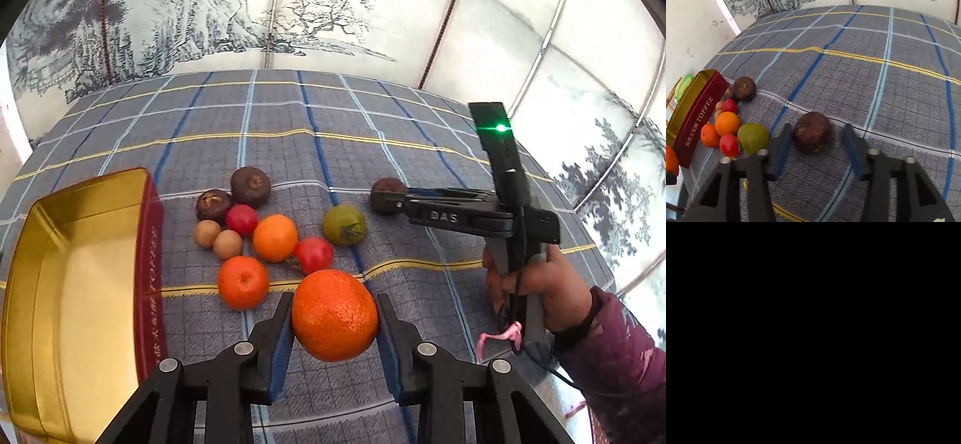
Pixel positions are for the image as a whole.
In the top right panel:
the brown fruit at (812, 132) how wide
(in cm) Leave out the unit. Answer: 3.1
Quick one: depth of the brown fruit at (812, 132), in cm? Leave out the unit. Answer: 9.8
